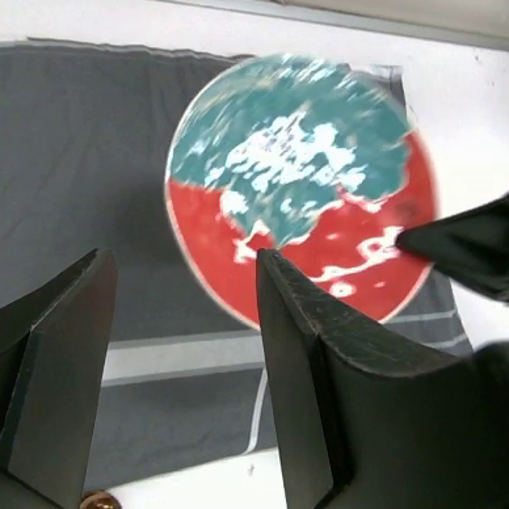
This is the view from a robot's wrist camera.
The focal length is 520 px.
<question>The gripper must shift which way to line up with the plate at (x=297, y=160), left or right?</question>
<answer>right</answer>
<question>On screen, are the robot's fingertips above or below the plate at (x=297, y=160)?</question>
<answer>below</answer>
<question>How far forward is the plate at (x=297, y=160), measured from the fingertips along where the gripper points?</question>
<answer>around 18.9 cm</answer>
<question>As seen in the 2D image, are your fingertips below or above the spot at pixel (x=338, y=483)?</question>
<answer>above</answer>
